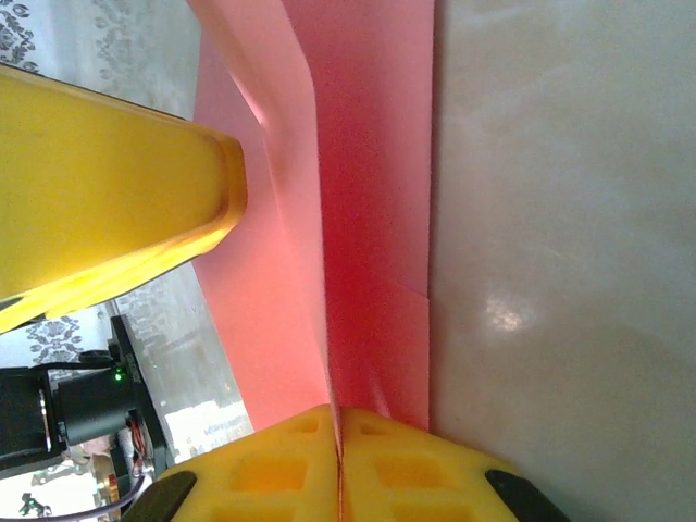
Need the left-right offset of the folded paper at 370,163 wrt the fingertips.
Answer:
0.3 centimeters right
Find the depth of the folded paper at 370,163.
Answer:
7.9 centimeters
For the tool to point directly at the folded paper at 370,163, does it move up or down in the camera picture?
Answer:
up
